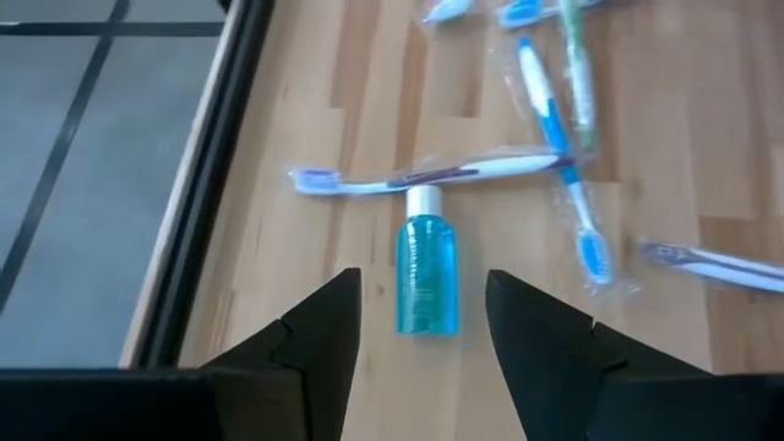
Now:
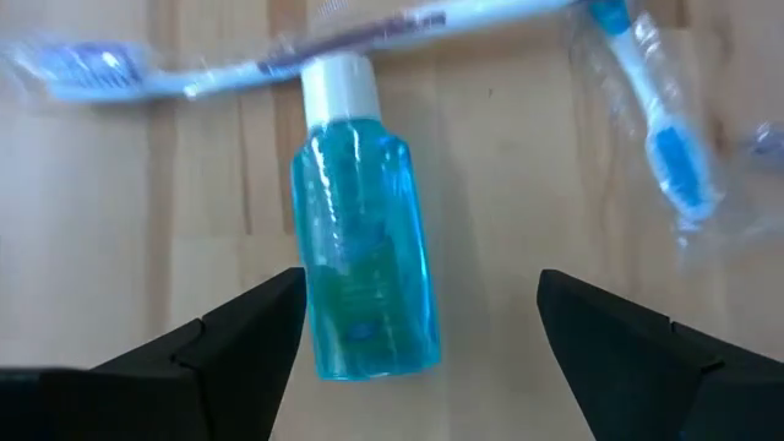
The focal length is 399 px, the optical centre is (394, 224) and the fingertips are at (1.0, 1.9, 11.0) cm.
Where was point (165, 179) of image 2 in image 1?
[337, 231]
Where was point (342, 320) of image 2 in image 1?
[412, 304]
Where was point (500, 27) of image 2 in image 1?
[509, 175]
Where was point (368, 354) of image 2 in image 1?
[420, 321]
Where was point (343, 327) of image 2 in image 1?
[412, 308]
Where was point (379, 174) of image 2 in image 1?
[437, 240]
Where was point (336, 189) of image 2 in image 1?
[416, 245]
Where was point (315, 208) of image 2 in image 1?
[405, 253]
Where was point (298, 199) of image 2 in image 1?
[398, 248]
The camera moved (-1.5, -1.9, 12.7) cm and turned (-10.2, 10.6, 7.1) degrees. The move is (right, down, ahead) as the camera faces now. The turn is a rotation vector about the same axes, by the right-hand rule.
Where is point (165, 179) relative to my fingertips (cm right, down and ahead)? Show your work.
Same point in image 1: (337, 231)
Lens distortion: small
Corrected for the turn = (337, 231) rotated by (10.2, -10.6, -7.1) degrees = (254, 170)
Shift in x = 254 - 165 = 89 px
Pixels from centre = 254 - 394 = -140 px
Depth = (focal length * move right - pixels from centre * move ahead) / shift = (399 * (-1.5) - (-140) * 12.7) / 89 = (-598.5 - (-1778)) / 89 = 1179.5 / 89 = 13.3 cm
Right of the camera = (x - centre x) * depth / focal length = (165 - 394) * 13.3 / 399 = -7.6 cm
Down from the camera = (y - centre y) * depth / focal length = (179 - 224) * 13.3 / 399 = -1.5 cm
Offset = (right, down, depth) - fingertips = (-7.6, -1.5, 13.3) - (1.0, 1.9, 11.0) = (-8.6, -3.4, 2.3) cm
Between the fingers? no
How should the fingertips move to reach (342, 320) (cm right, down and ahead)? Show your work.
Same point in image 1: (412, 304)
Lens distortion: small
Corrected for the turn = (412, 304) rotated by (10.2, -10.6, -7.1) degrees = (343, 234)
Shift in y = 234 - 320 = -86 px
Pixels from centre = 234 - 224 = 10 px
Depth = (focal length * move down - pixels from centre * move ahead) / shift = (399 * (-1.9) - 10 * 12.7) / (-86) = (-758.1 - 127) / (-86) = -885.1 / (-86) = 10.3 cm
Right of the camera = (x - centre x) * depth / focal length = (342 - 394) * 10.3 / 399 = -1.3 cm
Down from the camera = (y - centre y) * depth / focal length = (320 - 224) * 10.3 / 399 = 2.5 cm
Offset = (right, down, depth) - fingertips = (-1.3, 2.5, 10.3) - (1.0, 1.9, 11.0) = (-2.3, 0.6, -0.7) cm
Between the fingers? maybe
